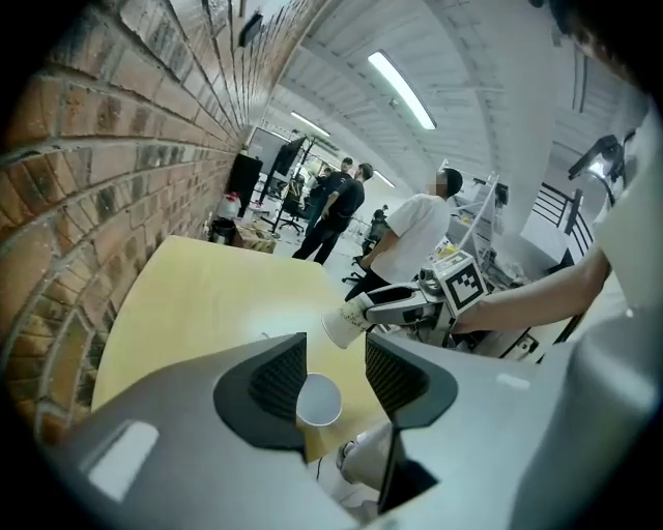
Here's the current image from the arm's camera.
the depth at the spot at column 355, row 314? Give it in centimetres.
24.0 centimetres.
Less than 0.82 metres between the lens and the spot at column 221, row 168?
No.
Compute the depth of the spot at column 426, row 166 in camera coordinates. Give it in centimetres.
315.5 centimetres.
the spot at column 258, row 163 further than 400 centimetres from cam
No.
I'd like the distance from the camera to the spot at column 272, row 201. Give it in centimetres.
354.0 centimetres.
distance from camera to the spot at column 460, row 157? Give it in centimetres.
215.2 centimetres.
